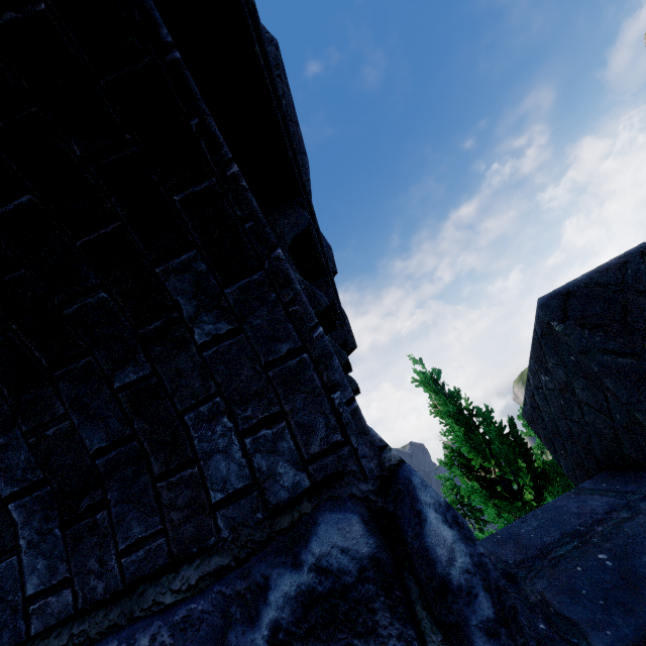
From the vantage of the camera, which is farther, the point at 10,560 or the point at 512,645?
the point at 10,560

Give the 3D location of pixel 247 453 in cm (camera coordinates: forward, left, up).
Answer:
(111, 26, -45)

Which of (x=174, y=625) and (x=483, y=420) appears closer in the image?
(x=174, y=625)

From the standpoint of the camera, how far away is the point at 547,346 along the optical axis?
6.35 feet

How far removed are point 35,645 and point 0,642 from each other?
0.13 metres

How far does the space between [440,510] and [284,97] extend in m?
3.28

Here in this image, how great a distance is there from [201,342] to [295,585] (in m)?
0.82

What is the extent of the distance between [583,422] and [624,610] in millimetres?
1314

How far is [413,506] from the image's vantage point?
1.00m

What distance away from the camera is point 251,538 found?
1.02 metres

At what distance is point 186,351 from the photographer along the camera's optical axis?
1154mm

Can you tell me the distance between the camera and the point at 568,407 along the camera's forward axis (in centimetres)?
203

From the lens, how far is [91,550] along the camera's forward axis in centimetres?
108

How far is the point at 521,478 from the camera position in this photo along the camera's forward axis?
6535 mm

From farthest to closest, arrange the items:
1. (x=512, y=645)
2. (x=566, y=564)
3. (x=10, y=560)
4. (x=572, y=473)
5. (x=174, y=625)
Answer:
(x=572, y=473)
(x=566, y=564)
(x=10, y=560)
(x=174, y=625)
(x=512, y=645)

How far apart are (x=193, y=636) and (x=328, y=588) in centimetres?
43

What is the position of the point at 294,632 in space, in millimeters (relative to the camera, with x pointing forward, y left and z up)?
(912, 81, -873)

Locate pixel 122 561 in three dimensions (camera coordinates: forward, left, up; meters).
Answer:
(1.06, 0.65, -0.78)

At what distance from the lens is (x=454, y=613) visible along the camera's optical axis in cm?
87

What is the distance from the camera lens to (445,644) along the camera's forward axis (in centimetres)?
85

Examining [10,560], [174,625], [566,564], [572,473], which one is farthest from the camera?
[572,473]

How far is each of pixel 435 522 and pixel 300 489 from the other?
426 millimetres

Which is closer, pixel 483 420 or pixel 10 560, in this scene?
pixel 10 560
